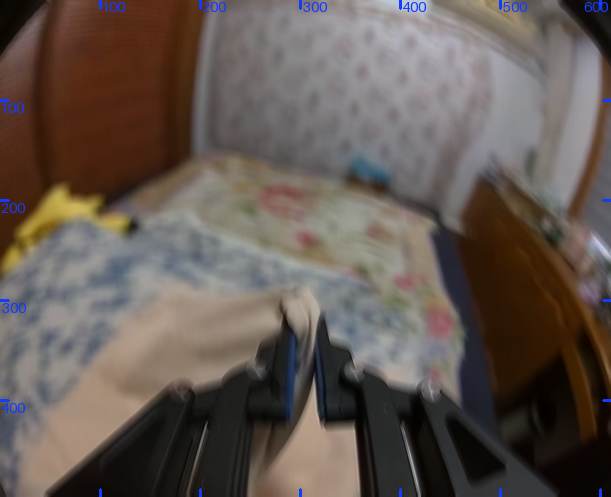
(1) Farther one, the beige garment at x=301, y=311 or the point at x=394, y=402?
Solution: The beige garment at x=301, y=311
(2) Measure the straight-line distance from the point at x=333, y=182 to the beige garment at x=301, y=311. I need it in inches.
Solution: Around 52 inches
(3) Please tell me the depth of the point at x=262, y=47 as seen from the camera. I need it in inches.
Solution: Around 58 inches
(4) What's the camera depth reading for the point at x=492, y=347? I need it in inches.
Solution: Around 39 inches
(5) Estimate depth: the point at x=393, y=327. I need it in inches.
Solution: Around 23 inches
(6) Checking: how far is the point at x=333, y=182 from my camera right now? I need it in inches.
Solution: Around 54 inches
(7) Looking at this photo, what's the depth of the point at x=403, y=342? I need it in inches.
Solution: Around 11 inches
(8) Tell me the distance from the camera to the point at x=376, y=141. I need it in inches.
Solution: Around 69 inches
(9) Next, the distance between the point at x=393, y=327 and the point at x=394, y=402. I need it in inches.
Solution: Around 23 inches
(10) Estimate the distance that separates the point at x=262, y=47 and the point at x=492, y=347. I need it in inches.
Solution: Around 100 inches
